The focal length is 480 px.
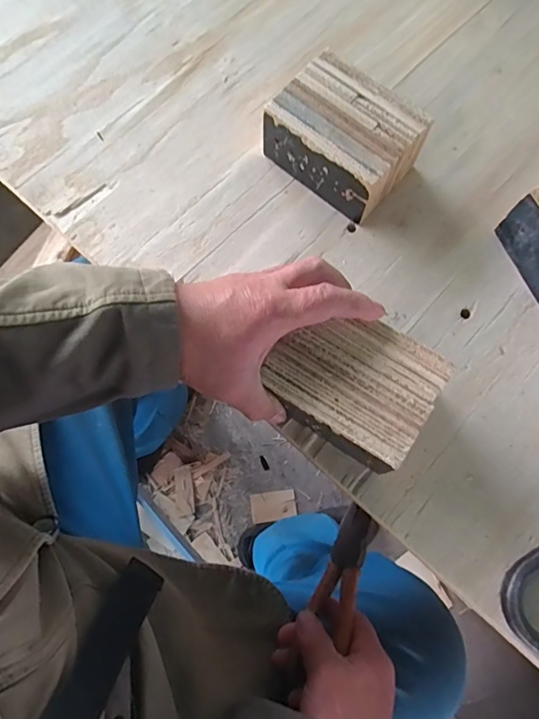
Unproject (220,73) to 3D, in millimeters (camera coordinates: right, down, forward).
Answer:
(-53, -305, 511)

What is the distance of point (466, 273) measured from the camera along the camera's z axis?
1.441 ft

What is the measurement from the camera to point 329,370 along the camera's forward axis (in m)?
0.35

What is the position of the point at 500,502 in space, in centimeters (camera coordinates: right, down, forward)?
(18.3, 11.3, 38.0)

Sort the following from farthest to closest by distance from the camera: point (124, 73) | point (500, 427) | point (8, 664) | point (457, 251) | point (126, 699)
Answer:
point (124, 73) → point (457, 251) → point (500, 427) → point (126, 699) → point (8, 664)

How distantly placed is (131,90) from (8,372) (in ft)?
1.19

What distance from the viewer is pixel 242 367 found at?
1.077 feet

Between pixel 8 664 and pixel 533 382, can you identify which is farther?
pixel 533 382

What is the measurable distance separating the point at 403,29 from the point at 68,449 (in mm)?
572

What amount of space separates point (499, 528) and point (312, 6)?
0.58 meters

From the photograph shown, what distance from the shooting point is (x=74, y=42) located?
1.723ft

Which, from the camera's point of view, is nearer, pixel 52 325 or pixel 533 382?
pixel 52 325

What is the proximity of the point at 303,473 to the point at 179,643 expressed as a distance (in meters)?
0.66

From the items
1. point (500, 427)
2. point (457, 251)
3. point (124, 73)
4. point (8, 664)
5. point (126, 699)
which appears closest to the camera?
point (8, 664)

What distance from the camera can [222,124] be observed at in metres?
0.49

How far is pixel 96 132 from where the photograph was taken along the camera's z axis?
484 mm

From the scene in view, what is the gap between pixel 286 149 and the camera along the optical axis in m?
0.44

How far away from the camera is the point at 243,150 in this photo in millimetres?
478

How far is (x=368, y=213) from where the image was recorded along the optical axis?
442 mm

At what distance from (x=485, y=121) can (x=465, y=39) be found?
114mm

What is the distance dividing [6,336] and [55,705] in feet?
0.67

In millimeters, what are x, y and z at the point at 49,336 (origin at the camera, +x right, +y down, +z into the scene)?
(-135, -14, 294)

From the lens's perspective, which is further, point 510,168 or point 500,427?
point 510,168
